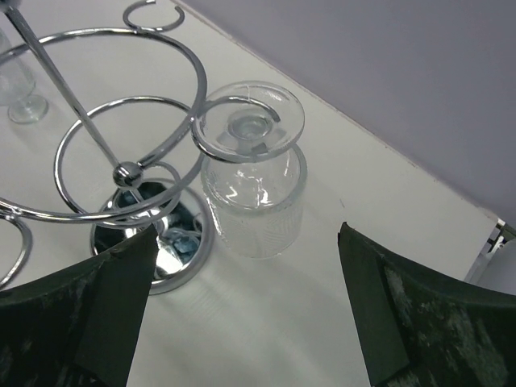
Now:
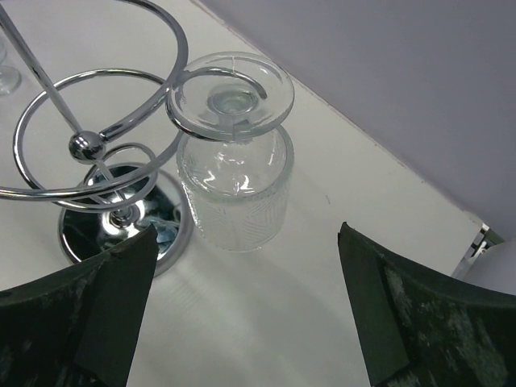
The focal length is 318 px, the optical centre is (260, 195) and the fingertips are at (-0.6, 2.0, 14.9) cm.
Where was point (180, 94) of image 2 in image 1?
[203, 123]
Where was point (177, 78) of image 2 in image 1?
[200, 108]
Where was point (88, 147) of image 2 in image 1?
[128, 175]
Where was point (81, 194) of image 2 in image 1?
[117, 216]
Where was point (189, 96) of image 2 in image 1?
[211, 123]
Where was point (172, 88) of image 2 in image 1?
[197, 117]
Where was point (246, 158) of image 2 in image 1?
[264, 174]
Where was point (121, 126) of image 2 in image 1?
[154, 155]
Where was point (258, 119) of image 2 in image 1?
[274, 143]
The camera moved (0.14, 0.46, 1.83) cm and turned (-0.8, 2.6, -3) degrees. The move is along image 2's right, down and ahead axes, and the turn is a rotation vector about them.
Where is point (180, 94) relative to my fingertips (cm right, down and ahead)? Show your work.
Match in image 1: (203, 123)
Lens distortion: small
Corrected for the turn = (203, 123) rotated by (0.8, -2.6, 3) degrees = (192, 114)
Parallax in y = 114 − 94 = 20 px
Pixels from centre = 114 − 195 = -81 px
Depth = (focal length × move down − pixels from centre × move ahead) / parallax = (318 × 0.46 − (-81) × 1.83) / 20 = (146.28 − (-148.23)) / 20 = 294.51 / 20 = 14.7 cm
Right of the camera = (x − centre x) × depth / focal length = (180 − 260) × 14.7 / 318 = -3.7 cm
Down from the camera = (y − centre y) × depth / focal length = (94 − 195) × 14.7 / 318 = -4.7 cm
Offset = (right, down, depth) − fingertips = (-3.7, -4.7, 14.7) − (-0.6, 2.0, 14.9) = (-3.1, -6.7, -0.2) cm
Between the fingers? no
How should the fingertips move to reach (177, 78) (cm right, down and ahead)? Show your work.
Match in image 1: (200, 108)
Lens distortion: small
Corrected for the turn = (200, 108) rotated by (0.8, -2.6, 3) degrees = (189, 99)
Parallax in y = 99 − 78 = 21 px
Pixels from centre = 99 − 195 = -96 px
Depth = (focal length × move down − pixels from centre × move ahead) / parallax = (318 × 0.46 − (-96) × 1.83) / 21 = (146.28 − (-175.68)) / 21 = 321.96 / 21 = 15.3 cm
Right of the camera = (x − centre x) × depth / focal length = (177 − 260) × 15.3 / 318 = -4.0 cm
Down from the camera = (y − centre y) × depth / focal length = (78 − 195) × 15.3 / 318 = -5.6 cm
Offset = (right, down, depth) − fingertips = (-4.0, -5.6, 15.3) − (-0.6, 2.0, 14.9) = (-3.4, -7.6, 0.4) cm
Between the fingers? no
